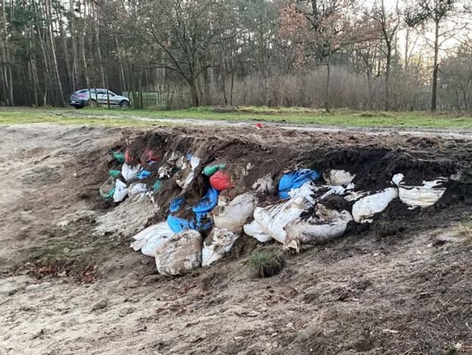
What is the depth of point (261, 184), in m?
6.891
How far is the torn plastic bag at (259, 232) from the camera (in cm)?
630.5
